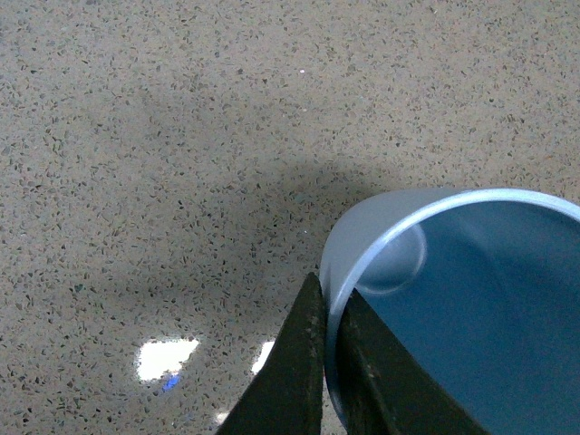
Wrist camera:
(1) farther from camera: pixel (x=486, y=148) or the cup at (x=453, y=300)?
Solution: My answer is pixel (x=486, y=148).
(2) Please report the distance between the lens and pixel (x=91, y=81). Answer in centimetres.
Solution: I'd say 18.6cm.
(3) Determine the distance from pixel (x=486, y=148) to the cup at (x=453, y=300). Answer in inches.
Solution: The distance is about 4.6in.
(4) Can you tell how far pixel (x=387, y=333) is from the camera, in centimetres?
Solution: It's 7.7cm away.
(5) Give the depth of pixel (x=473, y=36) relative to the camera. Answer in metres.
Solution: Its depth is about 0.231m.
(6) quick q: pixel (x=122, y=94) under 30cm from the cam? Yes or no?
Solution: yes
